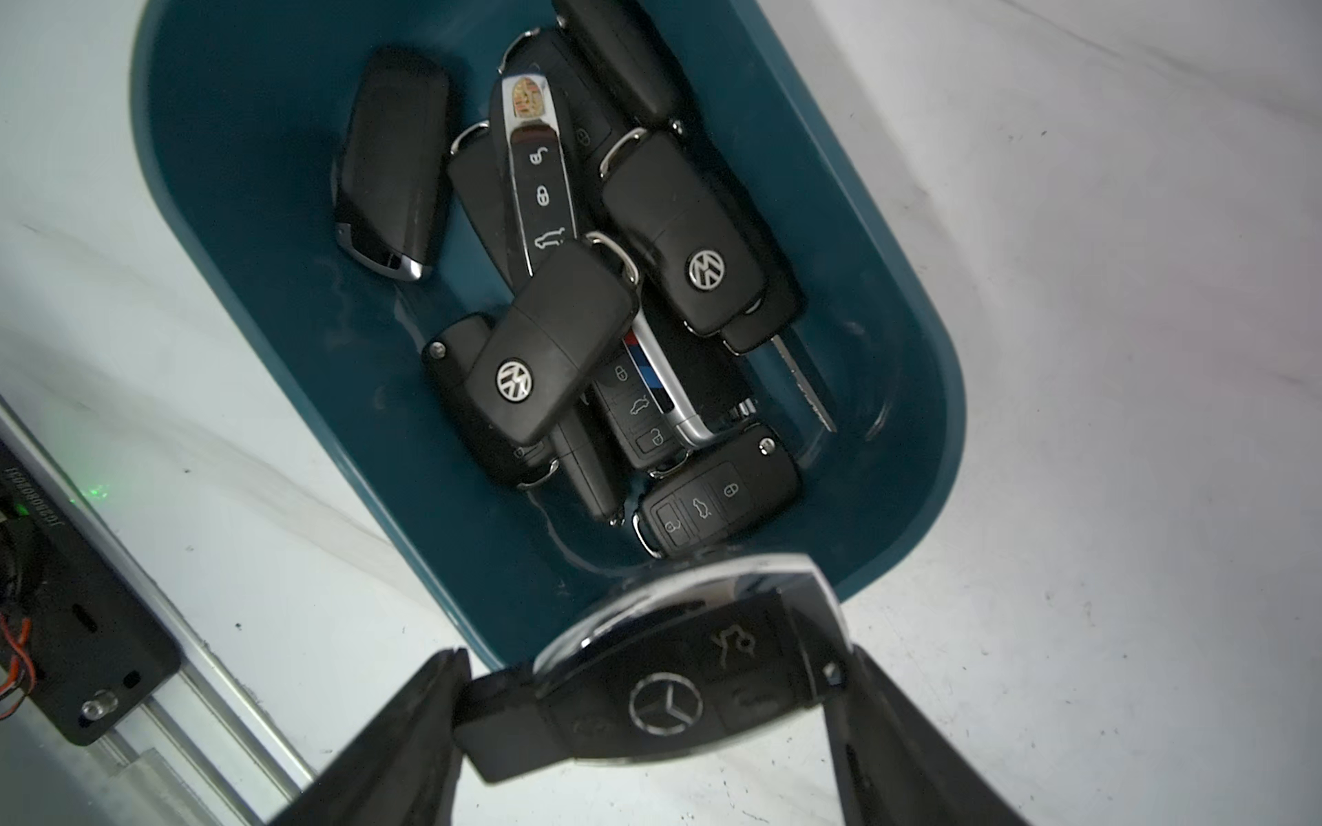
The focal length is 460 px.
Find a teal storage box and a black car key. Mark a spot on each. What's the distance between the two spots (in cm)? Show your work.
Teal storage box: pixel (245, 70), depth ≈ 14.7 cm
Black car key: pixel (732, 489), depth ≈ 18.1 cm
Gap across the image ≈ 20.6 cm
Depth gap = 18.1 − 14.7 = 3.4 cm
Distance = √(gap across the image² + depth gap²) = √(20.6² + 3.4²) = 20.9 cm
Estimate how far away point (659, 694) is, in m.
0.08
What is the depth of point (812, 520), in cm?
17.4
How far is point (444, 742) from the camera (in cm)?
8.4
